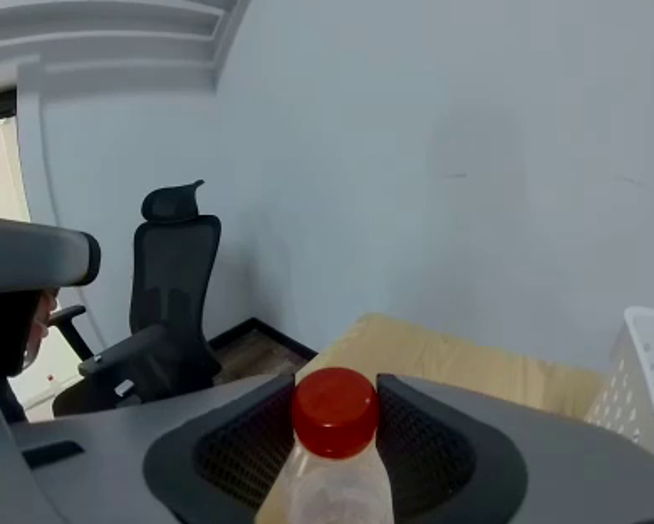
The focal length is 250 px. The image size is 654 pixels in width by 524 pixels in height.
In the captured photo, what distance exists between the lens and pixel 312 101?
826 millimetres

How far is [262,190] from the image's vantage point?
1.187 metres

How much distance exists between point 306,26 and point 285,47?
12.6 centimetres

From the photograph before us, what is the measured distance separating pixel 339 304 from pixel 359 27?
1.038 m

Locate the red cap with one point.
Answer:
(336, 412)

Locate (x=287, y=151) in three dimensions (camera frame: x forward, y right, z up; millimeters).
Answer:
(995, -167, 455)

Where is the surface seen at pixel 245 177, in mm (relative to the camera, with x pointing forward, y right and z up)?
(1248, -425, 436)

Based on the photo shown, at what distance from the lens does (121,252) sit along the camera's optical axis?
112.6 cm

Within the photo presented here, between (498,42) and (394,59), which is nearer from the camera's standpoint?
(498,42)

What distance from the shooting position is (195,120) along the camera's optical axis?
1209mm

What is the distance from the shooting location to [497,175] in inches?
21.33

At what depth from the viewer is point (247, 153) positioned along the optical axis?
3.852 ft

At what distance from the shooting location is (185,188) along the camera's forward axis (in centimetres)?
91.7

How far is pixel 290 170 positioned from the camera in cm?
101.7

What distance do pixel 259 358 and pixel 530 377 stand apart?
5.137ft

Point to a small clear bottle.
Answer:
(332, 516)

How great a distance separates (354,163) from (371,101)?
0.208 meters

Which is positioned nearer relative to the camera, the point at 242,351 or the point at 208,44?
the point at 208,44

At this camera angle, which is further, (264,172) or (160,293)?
(264,172)
